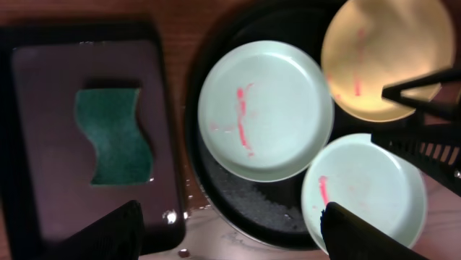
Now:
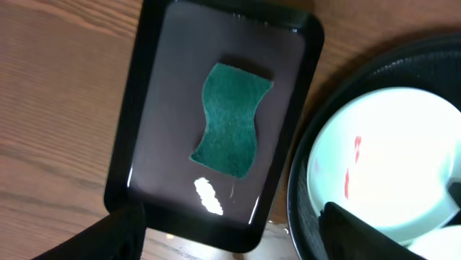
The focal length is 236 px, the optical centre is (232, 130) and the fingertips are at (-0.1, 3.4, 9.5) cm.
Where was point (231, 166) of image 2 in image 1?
[132, 175]
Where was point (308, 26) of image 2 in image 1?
[146, 31]
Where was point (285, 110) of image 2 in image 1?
[164, 108]
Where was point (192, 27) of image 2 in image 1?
[45, 68]
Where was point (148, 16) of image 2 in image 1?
out of view
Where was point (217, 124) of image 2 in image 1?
[103, 144]
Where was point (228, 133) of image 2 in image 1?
[116, 147]
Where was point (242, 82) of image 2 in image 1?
[108, 99]
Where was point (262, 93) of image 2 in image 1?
[131, 101]
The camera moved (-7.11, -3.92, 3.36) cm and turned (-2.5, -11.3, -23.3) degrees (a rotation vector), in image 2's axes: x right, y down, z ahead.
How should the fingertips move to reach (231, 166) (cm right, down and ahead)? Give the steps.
In image 1: (132, 175)
Lens distortion: small
Without the rotation = (132, 175) rotated by (2.5, 11.3, 23.3) degrees = (176, 131)
Parallax in x = 176 - 231 = -55 px
Pixels from centre = 176 - 232 = -56 px
Depth = (focal length · move right - pixels from centre · move ahead) / parallax = (236 · (-7.11) - (-56) · 3.36) / (-55) = (-1677.96 - (-188.16)) / (-55) = -1489.8 / (-55) = 27.1 cm
Right of the camera = (x - centre x) · depth / focal length = (231 - 232) · 27.1 / 236 = -0.1 cm
Down from the camera = (y - centre y) · depth / focal length = (166 - 130) · 27.1 / 236 = 4.1 cm
Offset = (right, down, depth) - fingertips = (-0.1, 4.1, 27.1) - (-0.1, 3.4, 9.5) = (0.0, 0.7, 17.6) cm
Is that point where the fingertips would close? no
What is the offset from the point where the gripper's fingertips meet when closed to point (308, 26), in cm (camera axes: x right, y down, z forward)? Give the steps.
In image 1: (146, 31)
Lens distortion: small
Without the rotation = (146, 31) rotated by (2.5, 11.3, 23.3) degrees = (240, 6)
Parallax in x = 240 - 308 = -68 px
Pixels from centre = 240 - 232 = 8 px
Depth = (focal length · move right - pixels from centre · move ahead) / parallax = (236 · (-7.11) - 8 · 3.36) / (-68) = (-1677.96 - 26.88) / (-68) = -1704.84 / (-68) = 25.1 cm
Right of the camera ≈ 8.2 cm
Down from the camera ≈ -11.2 cm
Offset = (right, down, depth) - fingertips = (8.2, -11.2, 25.1) - (-0.1, 3.4, 9.5) = (8.3, -14.6, 15.6) cm
Is that point where the fingertips would close? no
